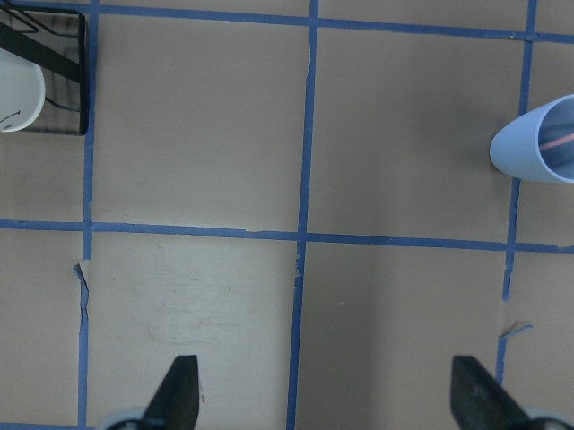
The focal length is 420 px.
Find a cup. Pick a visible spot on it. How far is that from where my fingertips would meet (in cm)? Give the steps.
Where the fingertips would meet: pixel (321, 365), depth ≈ 16.0 cm
Cup: pixel (533, 148), depth ≈ 37.4 cm
Forward = object depth − fingertip depth = 37.4 − 16.0 = 21.4 cm
Right of the fingertips ≈ 20.7 cm
Down from the fingertips ≈ -11.9 cm
Distance = √(forward² + right² + down²) = √(21.4² + 20.7² + (-11.9)²) = 32.1 cm
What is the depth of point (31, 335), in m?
0.48
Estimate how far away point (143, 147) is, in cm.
46.8
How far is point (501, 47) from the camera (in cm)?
46.9
